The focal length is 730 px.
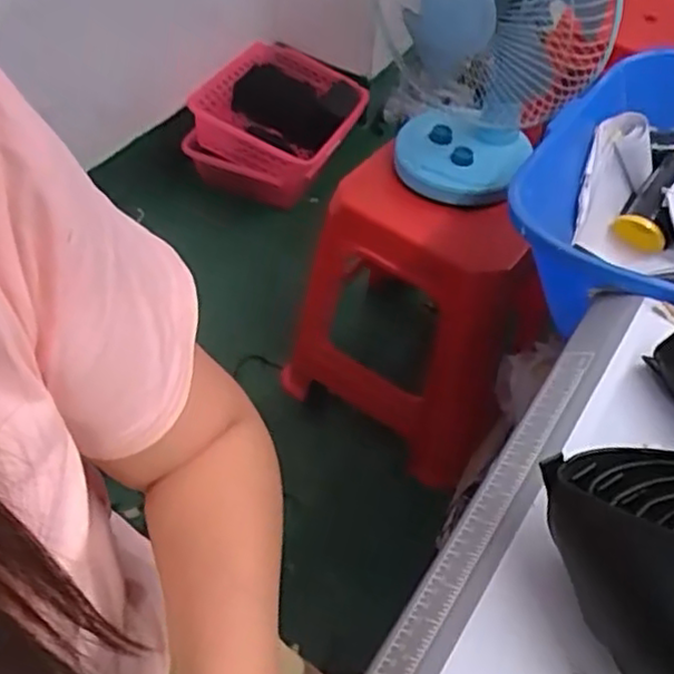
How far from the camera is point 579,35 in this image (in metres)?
0.813

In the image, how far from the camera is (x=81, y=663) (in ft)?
0.960

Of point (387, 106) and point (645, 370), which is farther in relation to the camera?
point (387, 106)

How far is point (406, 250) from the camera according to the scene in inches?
41.78

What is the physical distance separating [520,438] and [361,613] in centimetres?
96.4

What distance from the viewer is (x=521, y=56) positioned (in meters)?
0.874

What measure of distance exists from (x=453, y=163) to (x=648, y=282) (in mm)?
540

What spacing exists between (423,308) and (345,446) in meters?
0.424

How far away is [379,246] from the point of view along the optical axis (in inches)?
42.93

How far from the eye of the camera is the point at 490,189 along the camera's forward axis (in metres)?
1.053

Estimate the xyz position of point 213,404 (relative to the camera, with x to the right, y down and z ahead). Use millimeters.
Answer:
(-71, 39, 418)

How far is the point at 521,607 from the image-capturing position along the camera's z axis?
0.430 metres

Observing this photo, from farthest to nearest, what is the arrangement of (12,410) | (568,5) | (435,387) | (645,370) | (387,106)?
(387,106)
(435,387)
(568,5)
(645,370)
(12,410)

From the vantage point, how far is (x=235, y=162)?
1.660 m

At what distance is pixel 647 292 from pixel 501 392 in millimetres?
562

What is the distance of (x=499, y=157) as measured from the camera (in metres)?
1.138

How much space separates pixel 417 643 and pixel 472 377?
0.807 meters

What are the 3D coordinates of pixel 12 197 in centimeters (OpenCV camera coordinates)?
(-10.9, -4.7, 24.7)

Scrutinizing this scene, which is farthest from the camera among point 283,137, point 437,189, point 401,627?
point 283,137

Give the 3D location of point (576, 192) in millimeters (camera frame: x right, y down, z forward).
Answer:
(265, -160, 808)

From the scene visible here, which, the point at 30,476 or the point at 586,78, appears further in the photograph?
the point at 586,78

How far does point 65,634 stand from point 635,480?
0.995 ft
